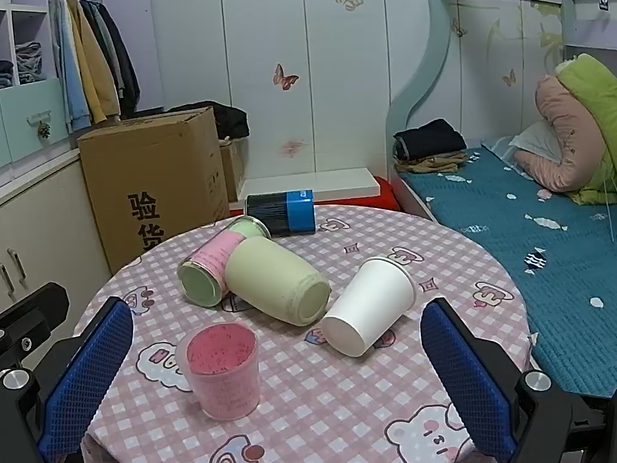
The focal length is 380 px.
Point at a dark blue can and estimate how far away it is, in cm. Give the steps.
Location: (281, 213)
Edge pixels: (278, 192), (283, 236)
Size in pixels = √((283 - 278)² + (236 - 192)²) = 44 px
Real size ≈ 7.1 cm
Depth = focal length × real size / size in pixels = 380 × 7.1 / 44 = 61.3 cm
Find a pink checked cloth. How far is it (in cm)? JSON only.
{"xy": [336, 439], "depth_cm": 25.9}
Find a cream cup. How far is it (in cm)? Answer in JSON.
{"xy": [278, 281], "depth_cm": 39.0}
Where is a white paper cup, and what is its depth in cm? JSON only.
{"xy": [371, 307], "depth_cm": 34.1}
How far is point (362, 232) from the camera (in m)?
0.596
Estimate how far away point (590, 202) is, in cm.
110.1
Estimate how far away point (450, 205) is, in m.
1.285
